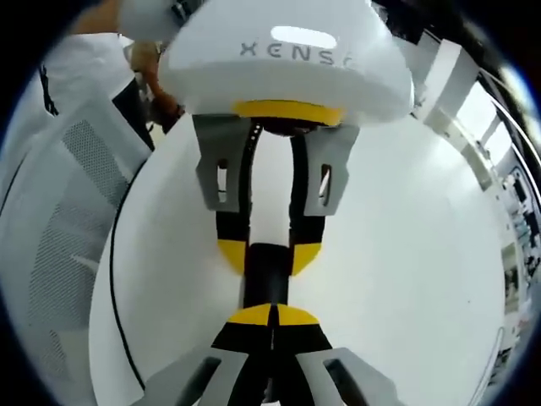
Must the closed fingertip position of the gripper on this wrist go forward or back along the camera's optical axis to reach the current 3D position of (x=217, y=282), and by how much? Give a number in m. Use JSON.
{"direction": "forward", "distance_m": 0.026}

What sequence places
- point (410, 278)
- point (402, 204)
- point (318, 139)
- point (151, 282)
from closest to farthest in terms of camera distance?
1. point (318, 139)
2. point (151, 282)
3. point (410, 278)
4. point (402, 204)

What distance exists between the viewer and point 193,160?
0.715 feet

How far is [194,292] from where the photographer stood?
5.75 inches

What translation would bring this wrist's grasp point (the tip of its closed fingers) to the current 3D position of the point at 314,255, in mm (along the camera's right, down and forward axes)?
(21, -26, 2)

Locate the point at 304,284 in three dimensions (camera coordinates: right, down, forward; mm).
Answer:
(31, 67, 161)

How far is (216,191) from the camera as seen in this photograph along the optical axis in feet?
0.34

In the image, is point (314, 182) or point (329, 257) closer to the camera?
point (314, 182)

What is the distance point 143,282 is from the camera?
0.14 metres

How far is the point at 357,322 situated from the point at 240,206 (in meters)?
0.16

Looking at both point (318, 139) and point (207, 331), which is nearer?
point (318, 139)

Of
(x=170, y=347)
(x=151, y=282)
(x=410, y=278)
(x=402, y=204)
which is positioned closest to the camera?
(x=170, y=347)

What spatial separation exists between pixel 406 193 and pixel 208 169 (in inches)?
11.81

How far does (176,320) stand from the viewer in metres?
0.13

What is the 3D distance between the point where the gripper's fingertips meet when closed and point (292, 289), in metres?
0.04

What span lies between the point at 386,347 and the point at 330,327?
8.8 cm

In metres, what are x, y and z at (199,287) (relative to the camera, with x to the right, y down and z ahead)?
(-0.069, 0.068, 0.149)

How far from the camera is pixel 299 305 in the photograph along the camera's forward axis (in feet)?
0.50

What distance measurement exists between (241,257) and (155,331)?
0.403 ft

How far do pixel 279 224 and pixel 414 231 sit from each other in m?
0.21

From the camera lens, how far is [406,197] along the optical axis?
0.23 metres

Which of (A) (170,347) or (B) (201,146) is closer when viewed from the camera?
(B) (201,146)

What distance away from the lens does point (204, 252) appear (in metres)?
0.17

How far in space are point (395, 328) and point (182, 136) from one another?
0.40 metres

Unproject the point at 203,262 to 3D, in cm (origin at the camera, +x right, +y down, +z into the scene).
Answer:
(-6.7, 4.6, 16.0)

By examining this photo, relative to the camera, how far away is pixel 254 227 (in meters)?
0.18

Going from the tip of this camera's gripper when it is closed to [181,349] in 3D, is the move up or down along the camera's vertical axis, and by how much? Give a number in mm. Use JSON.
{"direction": "down", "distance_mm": 72}
